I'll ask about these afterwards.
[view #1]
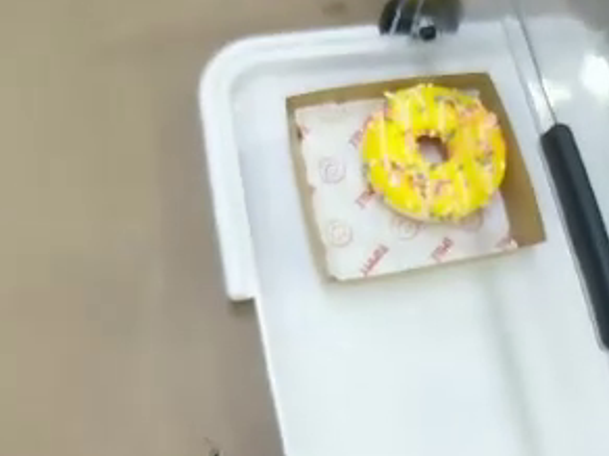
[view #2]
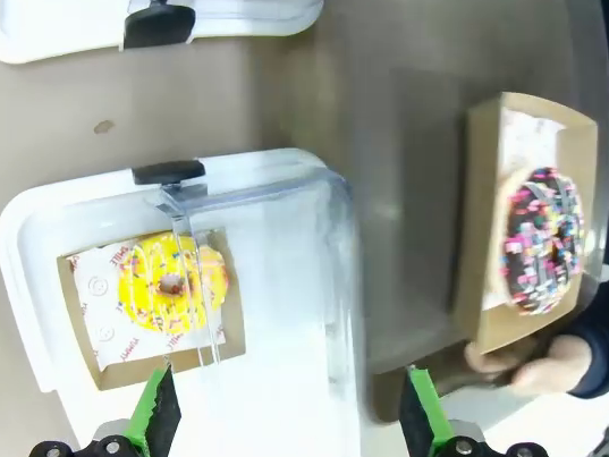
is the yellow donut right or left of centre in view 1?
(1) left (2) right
(2) right

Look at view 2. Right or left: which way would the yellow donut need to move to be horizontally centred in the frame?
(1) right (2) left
(1) right

